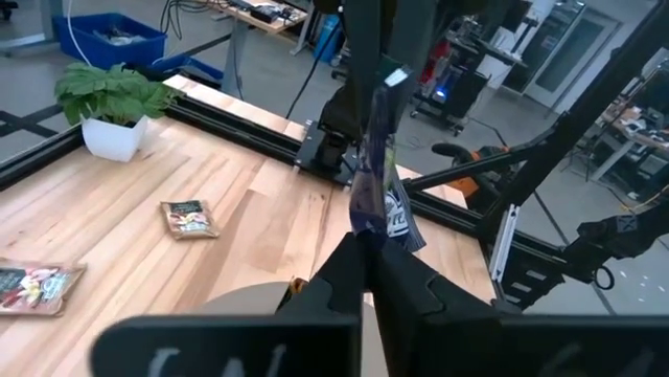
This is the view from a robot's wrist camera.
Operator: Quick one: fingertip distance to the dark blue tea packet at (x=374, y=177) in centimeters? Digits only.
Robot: 2.6
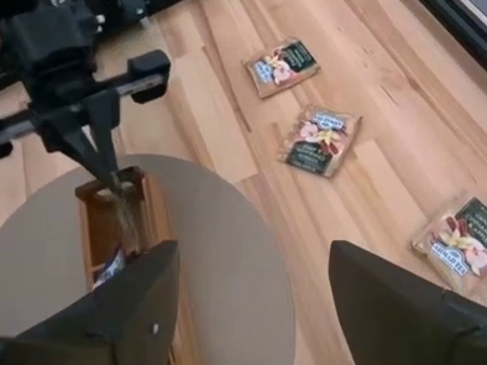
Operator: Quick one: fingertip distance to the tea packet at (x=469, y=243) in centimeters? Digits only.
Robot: 30.4
